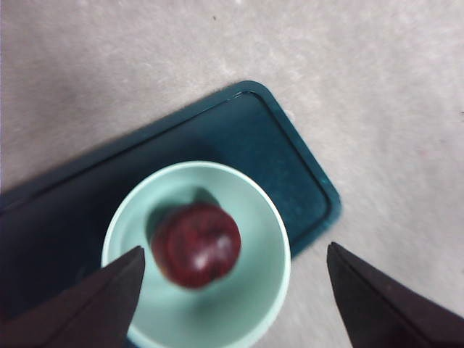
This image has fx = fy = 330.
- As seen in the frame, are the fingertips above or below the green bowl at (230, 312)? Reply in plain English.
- In the frame, the fingertips are above the green bowl at (230, 312).
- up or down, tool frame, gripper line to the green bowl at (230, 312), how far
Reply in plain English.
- You need 10.1 centimetres down.
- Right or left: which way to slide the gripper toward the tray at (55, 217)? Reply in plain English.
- Hmm, left.
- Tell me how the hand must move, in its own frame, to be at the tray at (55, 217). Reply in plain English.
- You'd move 13.4 centimetres left, 4.4 centimetres down and 11.1 centimetres forward.
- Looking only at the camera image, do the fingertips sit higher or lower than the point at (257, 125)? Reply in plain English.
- The fingertips are lower in the camera image.
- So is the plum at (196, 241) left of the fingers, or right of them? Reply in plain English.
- That's left.
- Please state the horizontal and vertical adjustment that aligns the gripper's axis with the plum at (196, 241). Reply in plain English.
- To center the plum at (196, 241) on the tool axis, the gripper moves 2.9 centimetres left and 4.9 centimetres down.
